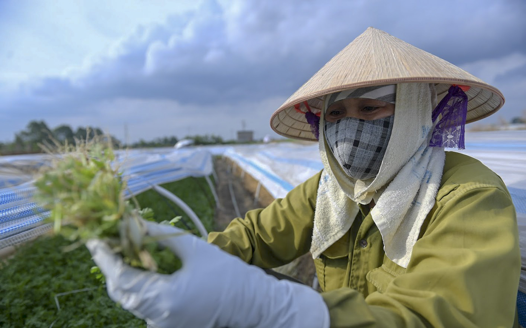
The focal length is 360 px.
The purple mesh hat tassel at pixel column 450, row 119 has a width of 6.5 cm.
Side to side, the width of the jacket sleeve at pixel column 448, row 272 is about 15.7 cm.
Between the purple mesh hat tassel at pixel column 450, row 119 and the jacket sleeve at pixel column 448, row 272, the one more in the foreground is the jacket sleeve.
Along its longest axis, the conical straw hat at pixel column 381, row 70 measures 41.7 cm.
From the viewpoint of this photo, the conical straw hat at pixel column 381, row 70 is 61.2 cm away.
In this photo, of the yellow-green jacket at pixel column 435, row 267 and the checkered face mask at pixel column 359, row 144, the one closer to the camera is the yellow-green jacket.
